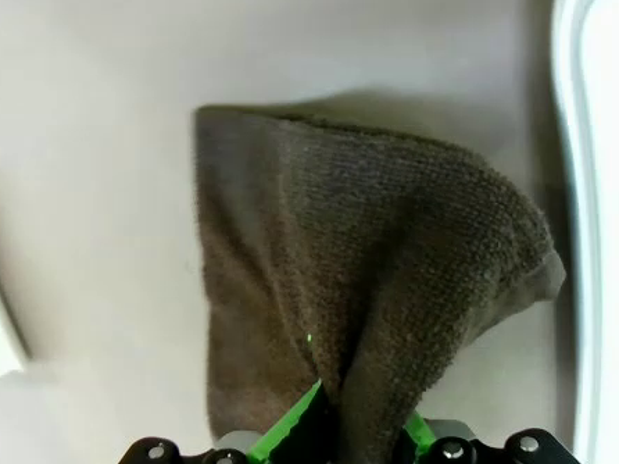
Q1. Which is further into the scene, the point at x=317, y=179 or the point at x=571, y=389?
A1. point at x=571, y=389

Q2. Between the point at x=586, y=127 and the cloth at pixel x=362, y=266, how far is it? Use m. Leave out the unit.
A2. 0.101

Q3. Say whether the point at x=225, y=182 is located less than 0.081 m from the camera that shot this. Yes or no?
A3. no

